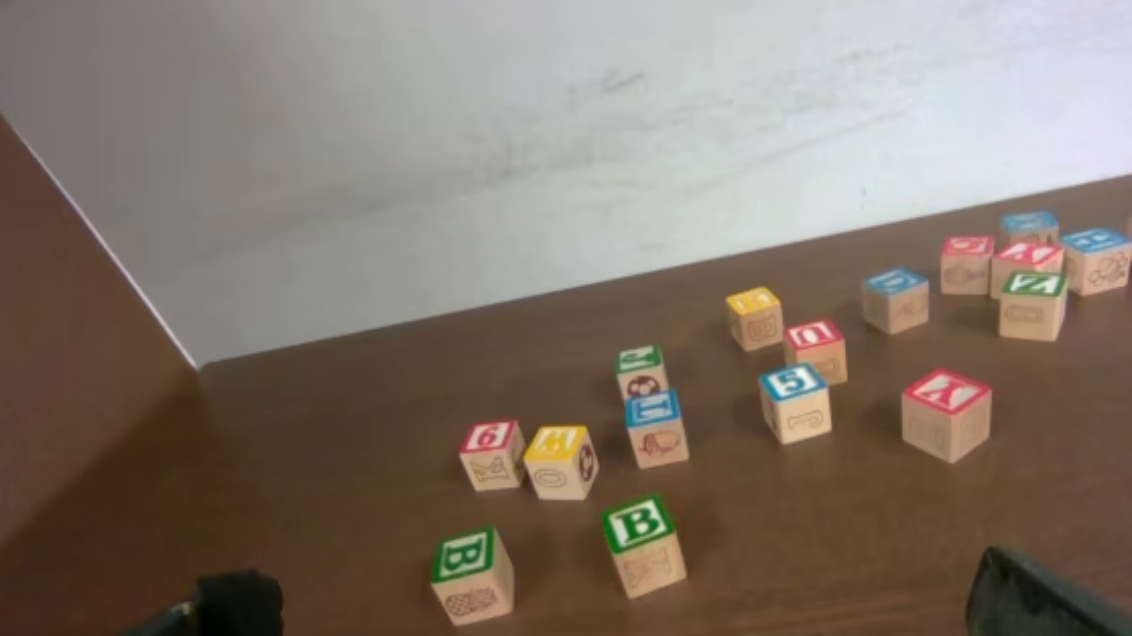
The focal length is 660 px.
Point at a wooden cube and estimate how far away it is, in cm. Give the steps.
Position in the image: (944, 399)
Edge pixels: (904, 398), (989, 431)
Size in the image = sqrt((989 - 904)^2 + (431 - 398)^2) = 91 px
Physical size ≈ 4.5 cm
Depth = focal length * physical size / size in the image = 660 * 4.5 / 91 = 32.6 cm
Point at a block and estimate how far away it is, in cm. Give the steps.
Position in the image: (647, 555)
Edge pixels: (629, 504), (660, 586)
Size in the image = sqrt((660 - 629)^2 + (586 - 504)^2) = 88 px
Physical size ≈ 4.0 cm
Depth = focal length * physical size / size in the image = 660 * 4.0 / 88 = 30.0 cm
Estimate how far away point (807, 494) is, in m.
0.34
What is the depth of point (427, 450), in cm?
46.0
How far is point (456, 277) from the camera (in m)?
0.64
